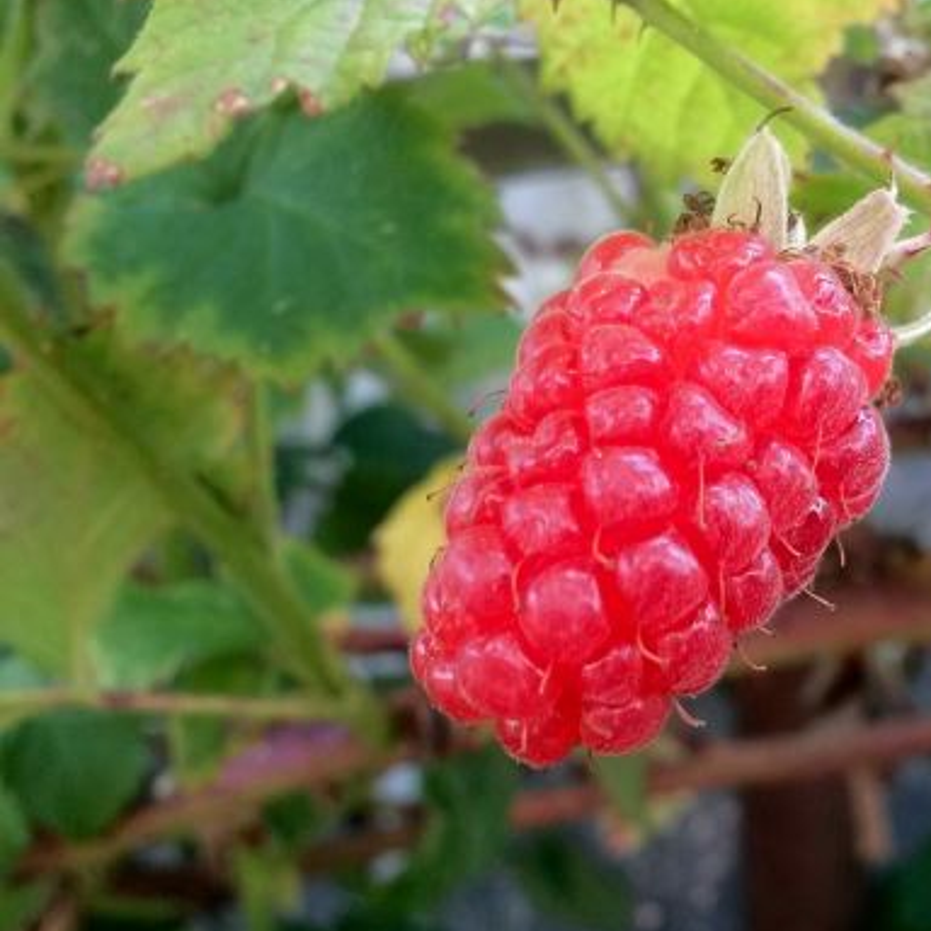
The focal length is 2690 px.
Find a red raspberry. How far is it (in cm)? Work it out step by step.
Location: (650, 488)
Edge pixels: (471, 721), (810, 260)
Size in the image = √((810 − 471)² + (721 − 260)²) = 572 px
Real size ≈ 3.1 cm
Distance = focal length × real size / size in the image = 2690 × 3.1 / 572 = 14.6 cm
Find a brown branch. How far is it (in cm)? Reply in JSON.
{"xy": [823, 752], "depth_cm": 28.9}
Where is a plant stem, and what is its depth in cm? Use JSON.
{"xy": [864, 151], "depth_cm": 15.7}
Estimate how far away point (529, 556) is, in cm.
14.3
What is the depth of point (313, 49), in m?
0.14
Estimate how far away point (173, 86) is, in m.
0.14
